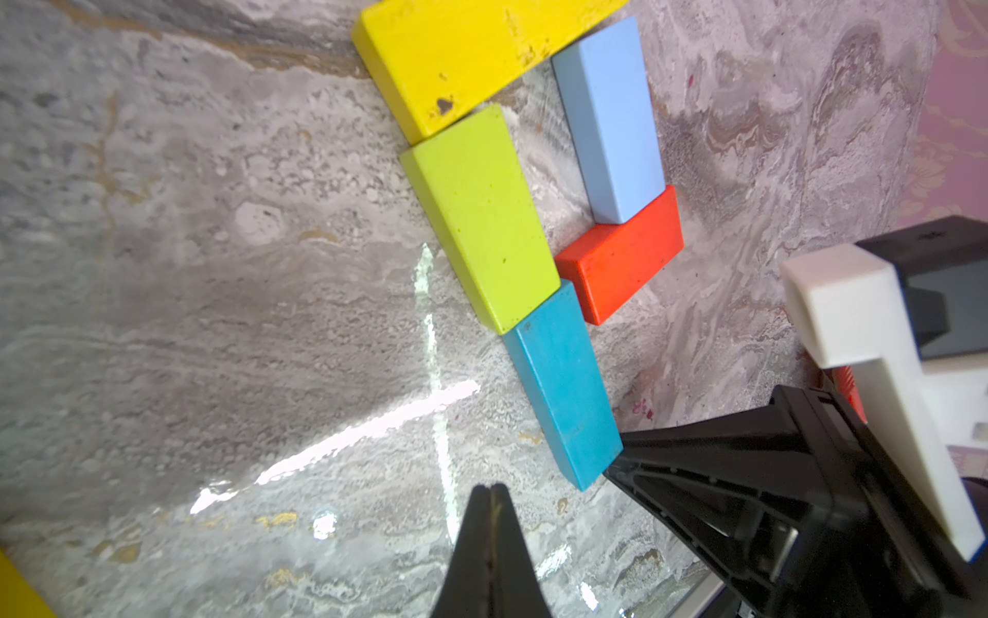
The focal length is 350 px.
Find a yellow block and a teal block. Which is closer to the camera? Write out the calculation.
Yellow block: pixel (470, 53), depth ≈ 9.3 cm
Teal block: pixel (561, 385), depth ≈ 13.6 cm
Compare the depths: 9.3 < 13.6
Answer: yellow block
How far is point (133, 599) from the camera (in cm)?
9.1
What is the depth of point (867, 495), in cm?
12.2
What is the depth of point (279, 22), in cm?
8.3
